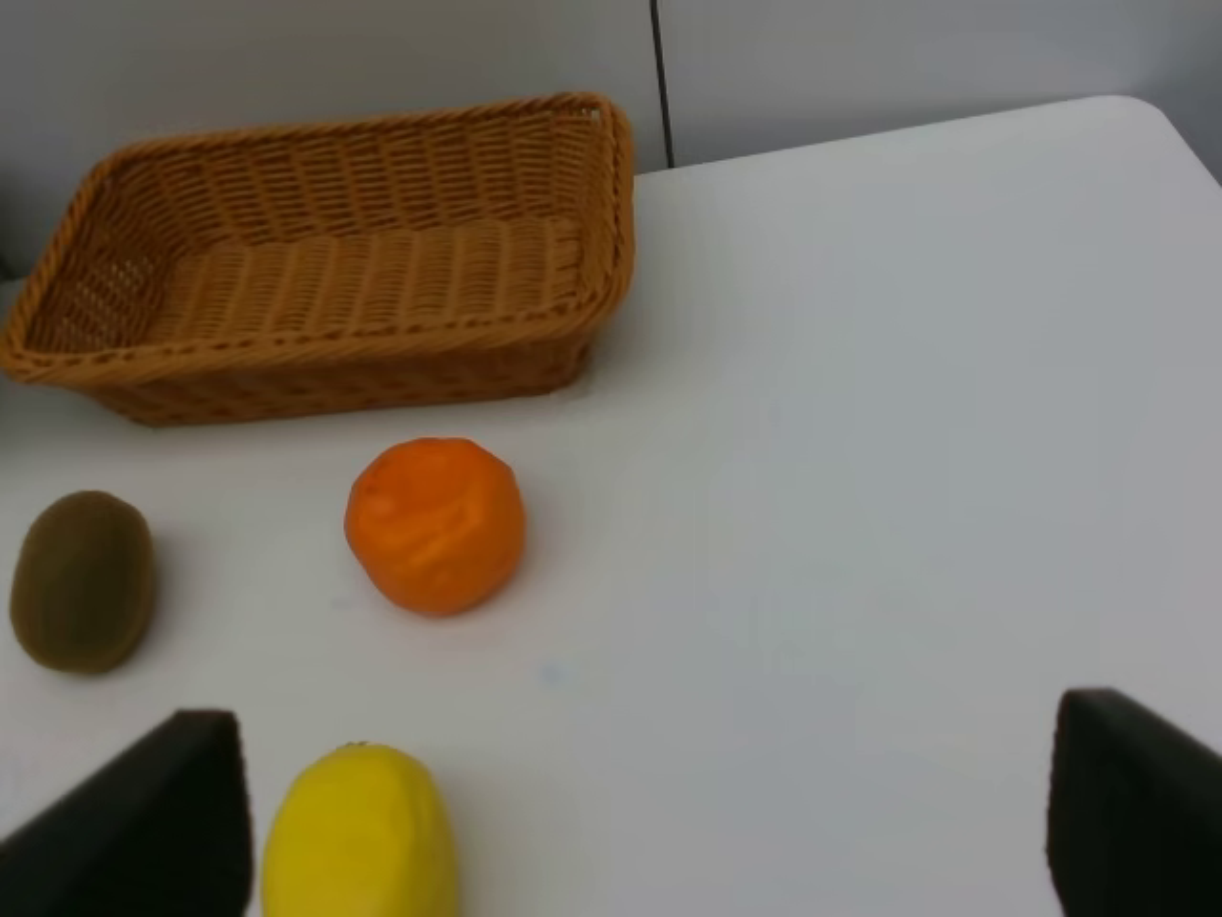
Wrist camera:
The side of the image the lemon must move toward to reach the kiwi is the left.
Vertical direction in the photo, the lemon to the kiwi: up.
